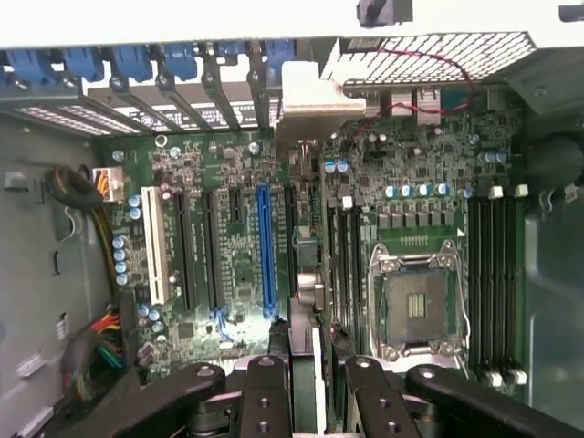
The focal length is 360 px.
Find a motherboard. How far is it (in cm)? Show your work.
Position in the image: (232, 221)
Edges: (117, 282), (520, 239)
Apparent size = √((520 − 117)² + (282 − 239)²) = 405 px
Actual size ≈ 31.3 cm
Distance = focal length × actual size / apparent size = 360 × 31.3 / 405 = 27.8 cm
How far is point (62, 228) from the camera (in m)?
0.22
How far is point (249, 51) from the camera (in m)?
0.16
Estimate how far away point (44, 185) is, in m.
0.20
